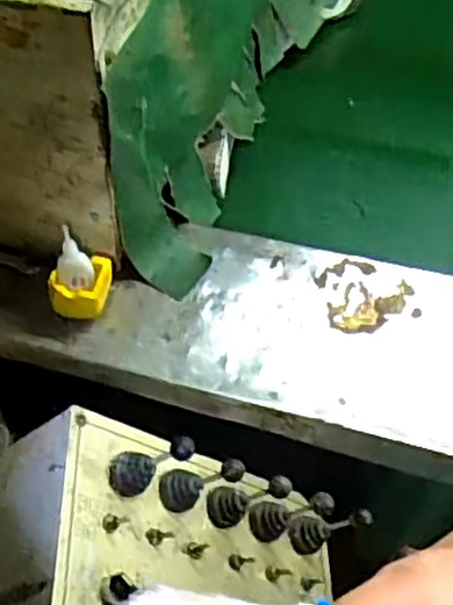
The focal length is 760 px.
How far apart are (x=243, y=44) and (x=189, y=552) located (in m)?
0.716

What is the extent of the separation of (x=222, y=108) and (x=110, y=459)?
20.21 inches

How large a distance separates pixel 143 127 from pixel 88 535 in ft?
1.383

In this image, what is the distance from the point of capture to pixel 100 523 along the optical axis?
63.7cm

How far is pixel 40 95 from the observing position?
0.707 metres

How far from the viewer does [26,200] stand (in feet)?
2.714

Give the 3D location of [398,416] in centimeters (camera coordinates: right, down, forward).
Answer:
(17.9, 12.0, 81.5)

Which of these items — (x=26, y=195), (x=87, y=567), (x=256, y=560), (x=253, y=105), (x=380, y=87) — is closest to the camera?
(x=87, y=567)

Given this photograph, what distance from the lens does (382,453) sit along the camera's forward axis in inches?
32.08

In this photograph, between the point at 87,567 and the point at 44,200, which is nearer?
the point at 87,567

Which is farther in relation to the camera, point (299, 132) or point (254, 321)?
point (299, 132)

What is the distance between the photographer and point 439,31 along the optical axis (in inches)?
50.95

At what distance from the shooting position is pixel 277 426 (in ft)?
2.715

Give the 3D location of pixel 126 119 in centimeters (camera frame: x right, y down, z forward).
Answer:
(-10.1, -18.2, 76.0)

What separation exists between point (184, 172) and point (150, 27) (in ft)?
0.701

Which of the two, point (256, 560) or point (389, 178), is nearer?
point (256, 560)

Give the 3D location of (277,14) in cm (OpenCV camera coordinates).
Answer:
(6.8, -40.8, 111.3)

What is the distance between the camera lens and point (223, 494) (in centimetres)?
74.1

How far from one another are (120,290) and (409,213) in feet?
1.404

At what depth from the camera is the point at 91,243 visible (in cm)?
86.7

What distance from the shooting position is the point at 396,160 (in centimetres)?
107.9

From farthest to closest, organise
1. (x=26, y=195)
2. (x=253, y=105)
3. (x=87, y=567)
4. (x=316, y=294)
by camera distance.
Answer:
(x=253, y=105) > (x=316, y=294) > (x=26, y=195) > (x=87, y=567)

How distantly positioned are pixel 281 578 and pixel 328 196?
0.520 meters
